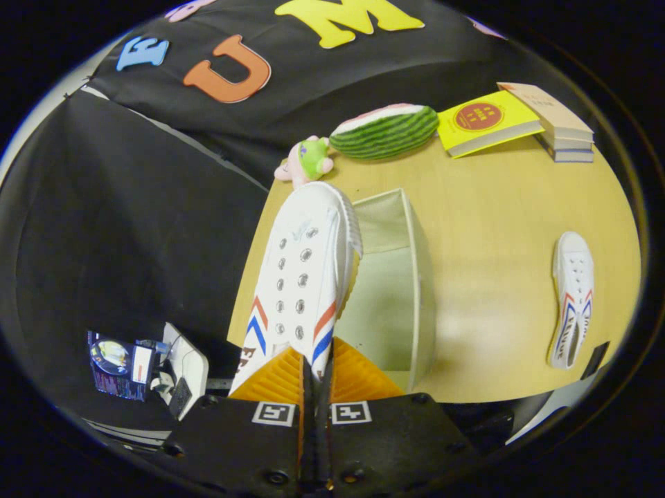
Depth of the watermelon toy at (386, 131) from the viewer? Write skip for anything that's not in the picture. Answer: 42.9 cm
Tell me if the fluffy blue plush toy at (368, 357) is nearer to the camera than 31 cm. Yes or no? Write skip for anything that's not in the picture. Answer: skip
Please determine how far apart the small plush toy at (307, 160) and pixel (449, 196) are. Write skip for anything that's not in the picture. Answer: 37.5 cm
